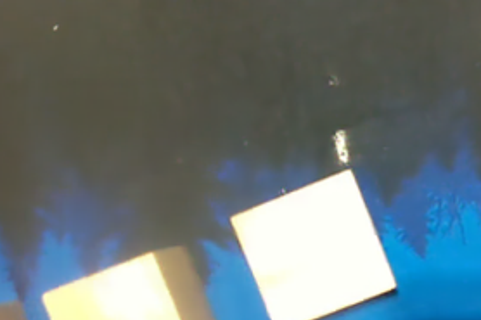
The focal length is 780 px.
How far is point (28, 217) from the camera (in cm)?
42.6
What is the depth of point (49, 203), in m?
0.425
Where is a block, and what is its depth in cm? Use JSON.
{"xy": [310, 241], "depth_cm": 36.1}
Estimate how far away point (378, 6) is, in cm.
40.6
